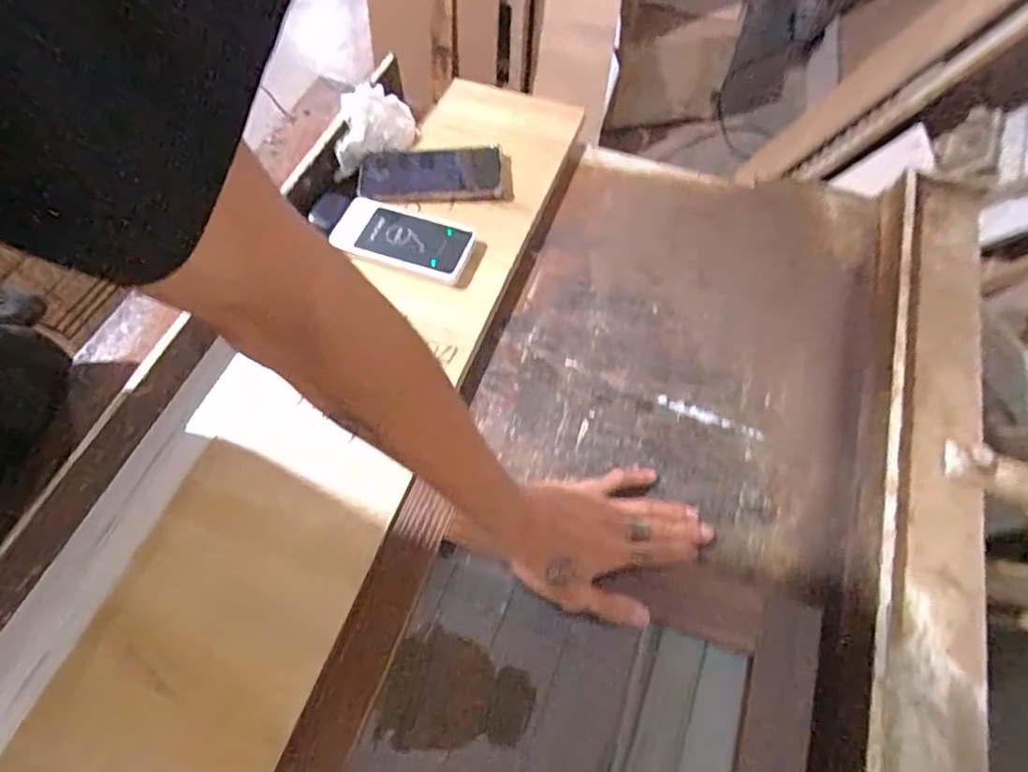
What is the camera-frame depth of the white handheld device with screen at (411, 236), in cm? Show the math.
Edge pixels: (338, 221), (468, 261)
Actual size across the view ~ 15.1 cm
Size in the image = sqrt((468 - 338)**2 + (261 - 221)**2) = 136 px
Focal length ~ 560 px
Depth = focal length * actual size / size in the image = 560 * 15.1 / 136 = 62.2 cm
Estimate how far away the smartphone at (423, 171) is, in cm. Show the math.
Edge pixels: (358, 177), (503, 173)
Actual size across the view ~ 17.5 cm
Size in the image = sqrt((503 - 358)**2 + (177 - 173)**2) = 145 px
Depth = focal length * actual size / size in the image = 560 * 17.5 / 145 = 67.6 cm
